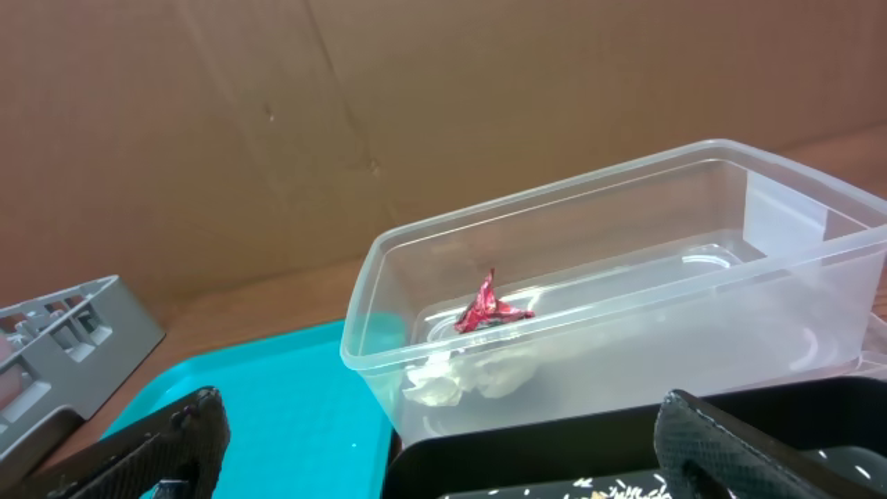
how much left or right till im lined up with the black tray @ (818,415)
right: 199 millimetres
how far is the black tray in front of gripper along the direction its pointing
107 millimetres
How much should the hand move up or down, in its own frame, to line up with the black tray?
down: 107 millimetres
